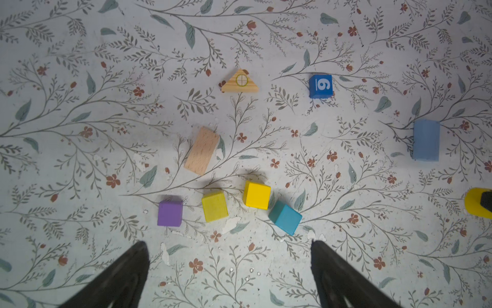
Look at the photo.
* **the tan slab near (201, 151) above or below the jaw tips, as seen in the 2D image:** above
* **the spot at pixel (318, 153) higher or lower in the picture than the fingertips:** higher
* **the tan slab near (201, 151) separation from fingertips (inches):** 7
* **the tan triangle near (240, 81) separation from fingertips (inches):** 9
